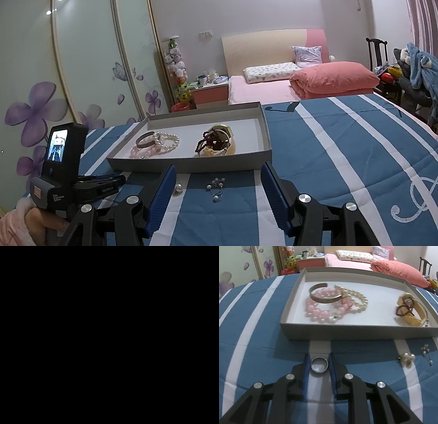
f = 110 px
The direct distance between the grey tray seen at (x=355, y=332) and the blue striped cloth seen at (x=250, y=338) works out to 6.3 inches.
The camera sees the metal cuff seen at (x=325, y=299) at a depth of 6.9 inches.
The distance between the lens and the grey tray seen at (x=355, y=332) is 5.1 inches.
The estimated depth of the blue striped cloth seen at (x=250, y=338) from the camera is 5.6 inches.
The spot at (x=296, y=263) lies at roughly 59.5 inches from the camera.
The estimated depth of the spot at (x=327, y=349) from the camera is 5.4 inches.
